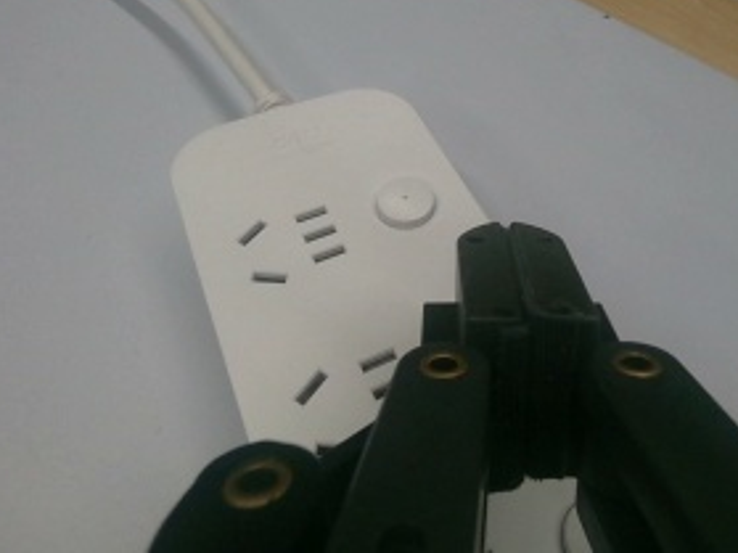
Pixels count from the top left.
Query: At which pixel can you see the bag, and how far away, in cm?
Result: Not visible
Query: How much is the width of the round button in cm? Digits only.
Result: 1.4
